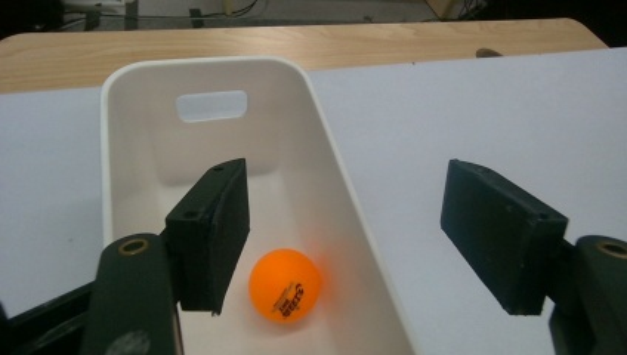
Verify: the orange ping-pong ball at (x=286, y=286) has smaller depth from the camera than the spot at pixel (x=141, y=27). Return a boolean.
True
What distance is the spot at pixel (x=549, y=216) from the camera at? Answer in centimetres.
6.9 cm.
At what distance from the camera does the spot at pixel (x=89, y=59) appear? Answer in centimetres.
Looks like 30.9 cm.
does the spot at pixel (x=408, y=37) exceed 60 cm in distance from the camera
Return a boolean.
False
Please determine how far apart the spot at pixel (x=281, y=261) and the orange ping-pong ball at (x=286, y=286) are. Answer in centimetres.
My estimate is 1.4 cm.
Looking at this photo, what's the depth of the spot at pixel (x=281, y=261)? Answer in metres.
Around 0.184 m.
